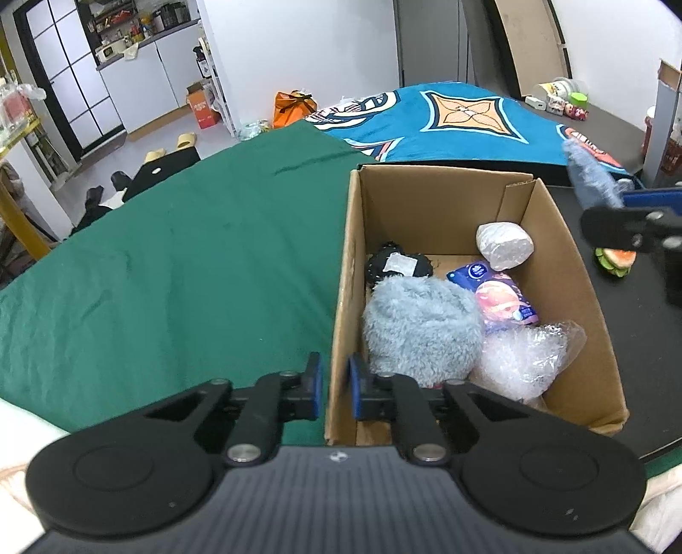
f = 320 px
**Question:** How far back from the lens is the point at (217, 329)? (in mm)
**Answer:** 290mm

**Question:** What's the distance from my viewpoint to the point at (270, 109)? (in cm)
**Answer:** 134.6cm

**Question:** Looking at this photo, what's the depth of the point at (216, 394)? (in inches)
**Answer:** 3.3in

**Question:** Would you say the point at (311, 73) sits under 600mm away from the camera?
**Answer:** No

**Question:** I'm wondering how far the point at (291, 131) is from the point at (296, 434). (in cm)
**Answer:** 48.8cm

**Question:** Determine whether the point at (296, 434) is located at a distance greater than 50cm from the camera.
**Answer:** No

